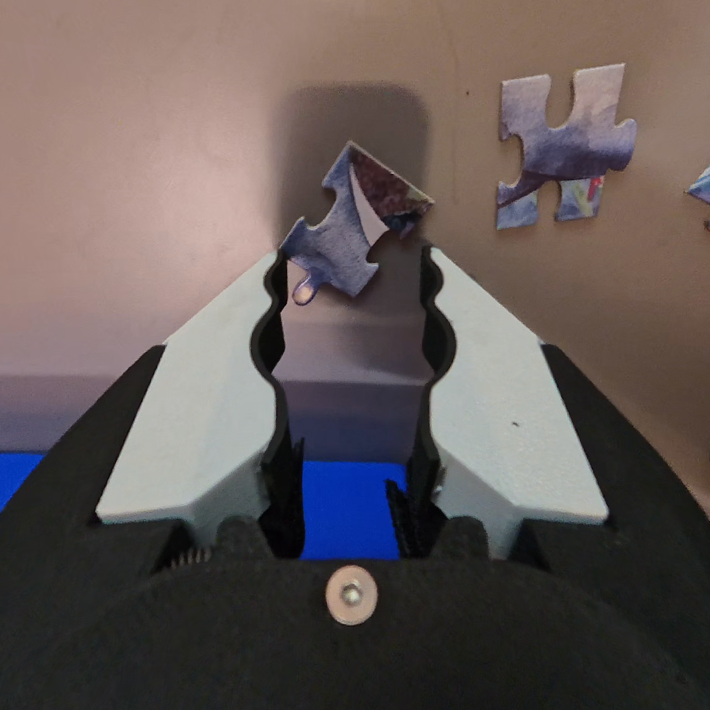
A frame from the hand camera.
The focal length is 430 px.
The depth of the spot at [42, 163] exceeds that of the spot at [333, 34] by 2.3 cm.
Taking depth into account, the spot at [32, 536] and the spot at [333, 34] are 12.5 cm apart.
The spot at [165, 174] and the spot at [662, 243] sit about 17.3 cm from each other.
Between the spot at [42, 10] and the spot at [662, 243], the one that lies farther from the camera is the spot at [662, 243].
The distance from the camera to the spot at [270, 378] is 8.8 cm.
